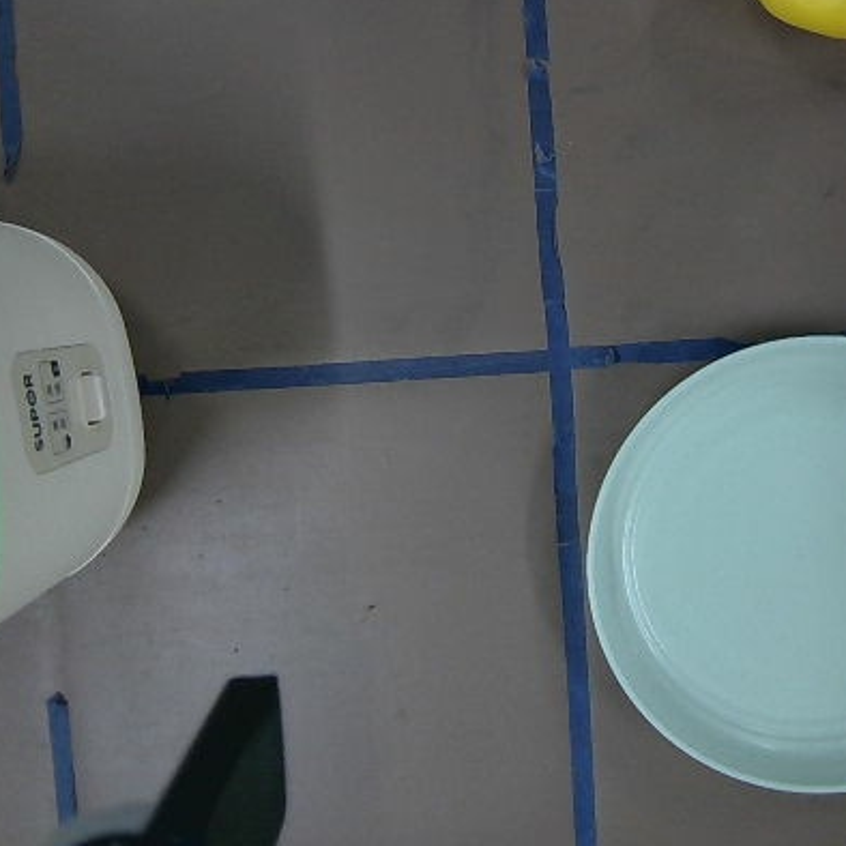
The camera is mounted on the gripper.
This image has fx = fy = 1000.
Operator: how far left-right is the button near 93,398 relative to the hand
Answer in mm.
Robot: left by 173 millimeters
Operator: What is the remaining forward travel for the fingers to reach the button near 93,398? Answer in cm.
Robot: 23.1 centimeters
